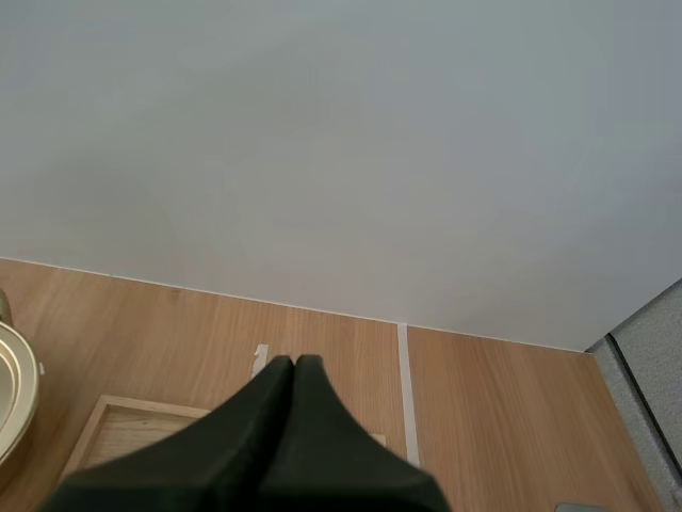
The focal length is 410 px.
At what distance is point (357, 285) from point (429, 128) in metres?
0.205

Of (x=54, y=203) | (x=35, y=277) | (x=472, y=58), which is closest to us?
(x=472, y=58)

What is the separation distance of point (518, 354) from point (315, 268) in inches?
11.29

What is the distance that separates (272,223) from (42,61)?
21.2 cm

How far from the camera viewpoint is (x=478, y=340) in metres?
0.526

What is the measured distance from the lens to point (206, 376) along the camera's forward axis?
41.9 cm

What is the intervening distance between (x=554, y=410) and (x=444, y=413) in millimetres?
141

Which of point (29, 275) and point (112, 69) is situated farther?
point (29, 275)

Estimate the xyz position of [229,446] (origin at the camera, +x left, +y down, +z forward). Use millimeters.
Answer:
(17, 28, 63)

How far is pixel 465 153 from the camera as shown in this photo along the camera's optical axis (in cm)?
33.3

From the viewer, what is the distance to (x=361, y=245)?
0.420 meters

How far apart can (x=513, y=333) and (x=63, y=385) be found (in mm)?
500

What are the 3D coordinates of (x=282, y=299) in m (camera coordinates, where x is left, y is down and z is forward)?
(0.073, 0.046, 0.493)

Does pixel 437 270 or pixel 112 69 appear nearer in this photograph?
pixel 112 69

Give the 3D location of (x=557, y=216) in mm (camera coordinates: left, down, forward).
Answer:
(-198, -41, 379)

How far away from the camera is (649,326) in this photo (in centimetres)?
48.0

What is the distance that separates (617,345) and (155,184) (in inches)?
22.67

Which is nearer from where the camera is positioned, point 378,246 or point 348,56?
point 348,56

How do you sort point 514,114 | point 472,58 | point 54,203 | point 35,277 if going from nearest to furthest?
point 472,58 → point 514,114 → point 54,203 → point 35,277

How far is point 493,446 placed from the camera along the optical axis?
1.415 ft

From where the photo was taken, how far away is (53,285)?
1.482ft

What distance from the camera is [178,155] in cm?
34.8

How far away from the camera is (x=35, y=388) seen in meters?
0.305
